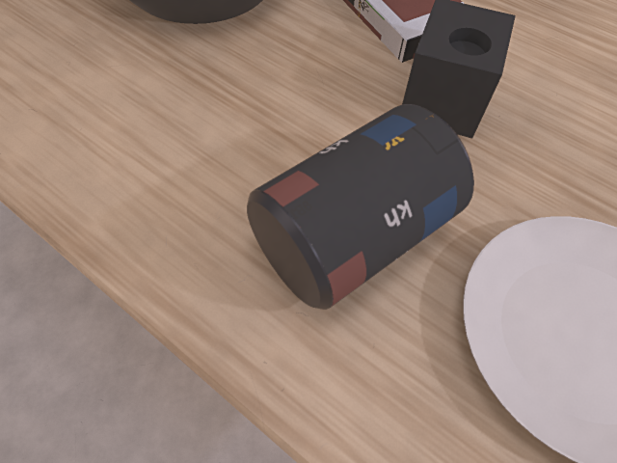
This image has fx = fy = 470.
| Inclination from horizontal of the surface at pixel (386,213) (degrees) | 41 |
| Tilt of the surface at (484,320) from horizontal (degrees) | 26 |
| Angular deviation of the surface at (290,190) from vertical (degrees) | 73 |
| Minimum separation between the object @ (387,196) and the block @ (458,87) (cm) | 4.6 |
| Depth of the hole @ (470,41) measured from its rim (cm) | 1.0 |
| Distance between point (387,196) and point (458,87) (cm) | 12.8 |
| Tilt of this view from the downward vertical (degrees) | 31 |
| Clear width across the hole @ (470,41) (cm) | 2.8 |
